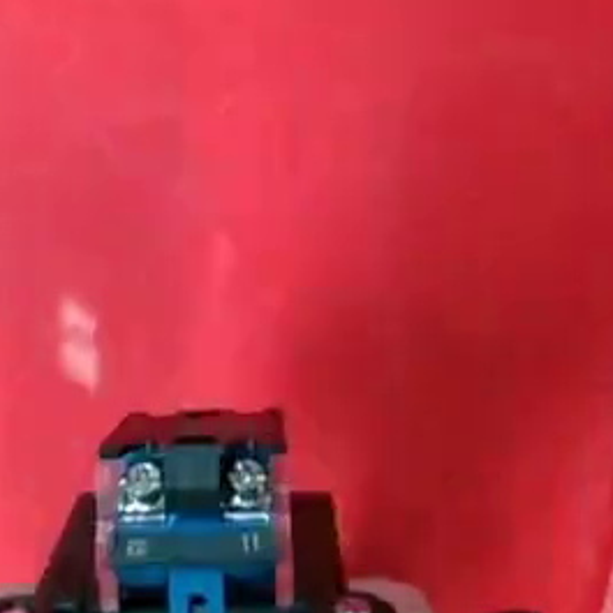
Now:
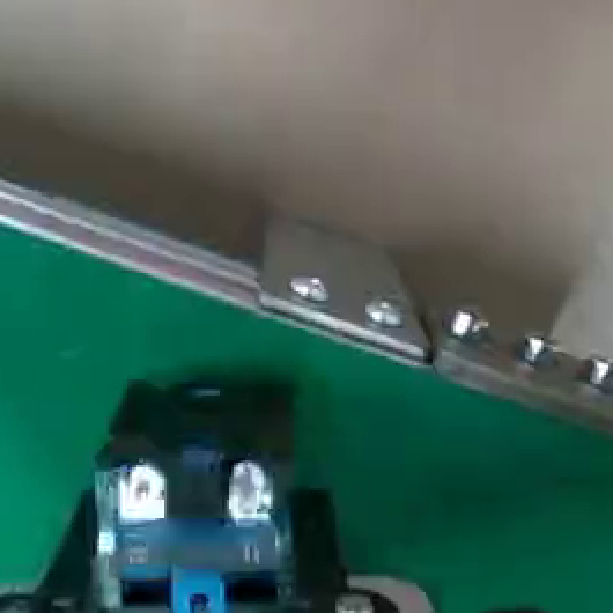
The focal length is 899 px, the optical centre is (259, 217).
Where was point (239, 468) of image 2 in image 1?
moved
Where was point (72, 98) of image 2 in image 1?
out of view
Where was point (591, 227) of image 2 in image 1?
out of view
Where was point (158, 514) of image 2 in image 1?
moved
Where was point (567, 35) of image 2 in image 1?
out of view
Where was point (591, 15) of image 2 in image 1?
out of view
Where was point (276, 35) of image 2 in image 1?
out of view
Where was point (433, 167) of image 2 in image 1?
out of view
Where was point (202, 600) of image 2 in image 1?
moved
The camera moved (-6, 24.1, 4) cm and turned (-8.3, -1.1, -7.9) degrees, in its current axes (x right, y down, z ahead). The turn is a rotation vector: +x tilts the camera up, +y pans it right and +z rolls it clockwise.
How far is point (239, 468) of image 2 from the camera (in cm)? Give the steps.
Same point in image 1: it moved, so can't triangulate
Estimated depth: about 13.1 cm
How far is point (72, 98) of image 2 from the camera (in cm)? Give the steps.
Same point in image 1: out of view, so can't triangulate
Estimated depth: about 22.4 cm
